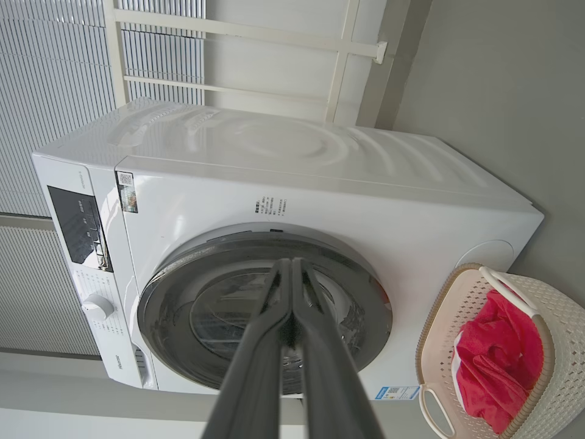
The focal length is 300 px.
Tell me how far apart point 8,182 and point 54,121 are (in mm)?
466

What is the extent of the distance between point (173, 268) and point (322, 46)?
0.970 meters

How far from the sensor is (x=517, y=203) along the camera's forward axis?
0.502 meters

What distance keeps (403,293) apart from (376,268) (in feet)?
0.282

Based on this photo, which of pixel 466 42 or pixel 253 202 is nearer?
pixel 253 202

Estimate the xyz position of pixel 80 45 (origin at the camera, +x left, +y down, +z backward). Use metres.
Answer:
(0.855, -0.703, -1.138)

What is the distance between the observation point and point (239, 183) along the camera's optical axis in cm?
43.1

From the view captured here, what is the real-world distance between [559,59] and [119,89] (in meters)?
1.375

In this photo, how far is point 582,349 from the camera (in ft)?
1.131

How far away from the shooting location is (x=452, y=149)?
2.380 ft

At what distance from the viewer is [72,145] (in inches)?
18.25

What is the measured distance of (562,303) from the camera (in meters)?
0.399

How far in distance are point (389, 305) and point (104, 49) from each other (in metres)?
1.401

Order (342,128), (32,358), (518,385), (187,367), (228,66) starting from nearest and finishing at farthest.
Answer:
1. (518,385)
2. (187,367)
3. (342,128)
4. (228,66)
5. (32,358)

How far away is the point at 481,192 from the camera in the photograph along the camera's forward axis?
0.507 meters

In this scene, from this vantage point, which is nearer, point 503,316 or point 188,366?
point 503,316

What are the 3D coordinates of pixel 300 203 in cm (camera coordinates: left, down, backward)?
(-0.9, -2.2, -45.0)

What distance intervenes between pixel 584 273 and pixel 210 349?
0.658 metres

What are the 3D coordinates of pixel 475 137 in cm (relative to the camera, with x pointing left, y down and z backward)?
(-42.4, -19.1, -70.9)

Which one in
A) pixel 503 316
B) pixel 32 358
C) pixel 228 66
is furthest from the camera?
pixel 32 358

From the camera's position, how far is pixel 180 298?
509 mm

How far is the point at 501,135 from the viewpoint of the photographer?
632 millimetres

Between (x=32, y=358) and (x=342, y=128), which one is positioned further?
(x=32, y=358)
